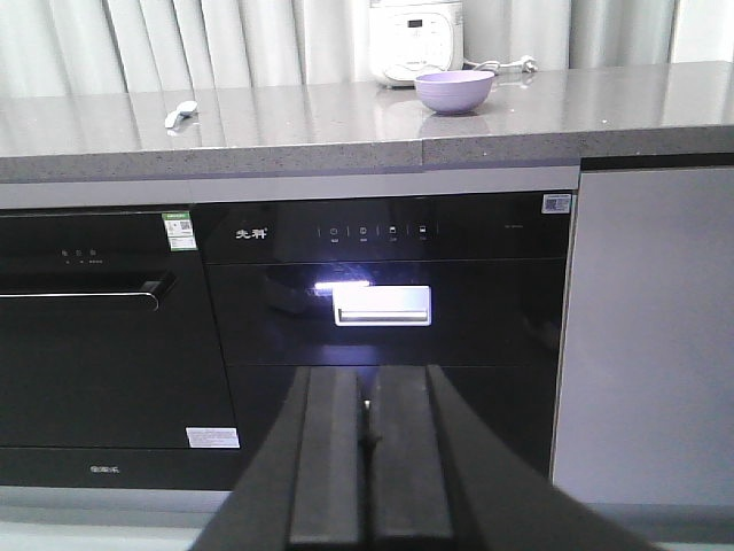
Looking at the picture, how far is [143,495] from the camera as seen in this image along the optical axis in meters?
1.19

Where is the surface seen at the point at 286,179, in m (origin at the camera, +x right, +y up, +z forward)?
(-0.124, 0.119, 0.875)

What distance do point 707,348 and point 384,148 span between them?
61.1 cm

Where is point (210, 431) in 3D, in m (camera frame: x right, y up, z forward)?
(-0.301, -0.336, 1.100)

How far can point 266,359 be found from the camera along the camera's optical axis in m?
1.02

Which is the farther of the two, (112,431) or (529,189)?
(112,431)

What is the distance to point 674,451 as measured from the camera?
1.01 metres

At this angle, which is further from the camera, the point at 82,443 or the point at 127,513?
the point at 127,513

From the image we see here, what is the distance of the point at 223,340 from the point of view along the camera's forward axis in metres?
1.01

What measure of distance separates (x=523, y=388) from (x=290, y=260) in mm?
464

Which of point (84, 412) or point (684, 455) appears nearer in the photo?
point (684, 455)

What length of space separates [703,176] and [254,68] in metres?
1.06

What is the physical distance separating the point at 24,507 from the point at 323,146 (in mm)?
1067

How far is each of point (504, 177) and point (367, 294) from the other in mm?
291

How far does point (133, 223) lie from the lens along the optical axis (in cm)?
92.5

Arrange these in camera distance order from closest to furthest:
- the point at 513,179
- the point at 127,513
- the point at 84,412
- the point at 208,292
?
the point at 513,179 → the point at 208,292 → the point at 84,412 → the point at 127,513

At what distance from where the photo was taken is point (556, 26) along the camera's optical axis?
1.33 metres

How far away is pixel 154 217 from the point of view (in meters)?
0.92

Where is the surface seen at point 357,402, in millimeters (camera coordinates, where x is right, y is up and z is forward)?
(-2, -25, 98)

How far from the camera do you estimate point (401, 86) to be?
1265mm

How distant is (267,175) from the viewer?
875mm

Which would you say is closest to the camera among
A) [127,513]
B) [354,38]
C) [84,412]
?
[84,412]

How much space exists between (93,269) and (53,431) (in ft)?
1.28
